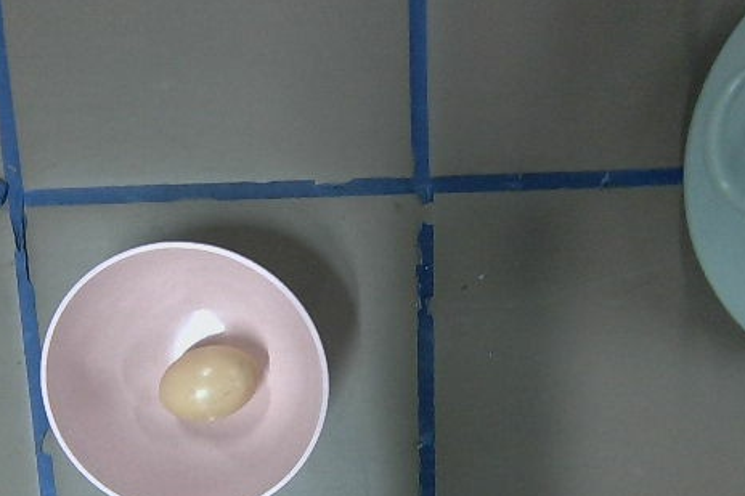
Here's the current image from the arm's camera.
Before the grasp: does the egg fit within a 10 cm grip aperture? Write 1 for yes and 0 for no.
1
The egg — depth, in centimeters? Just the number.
41.7
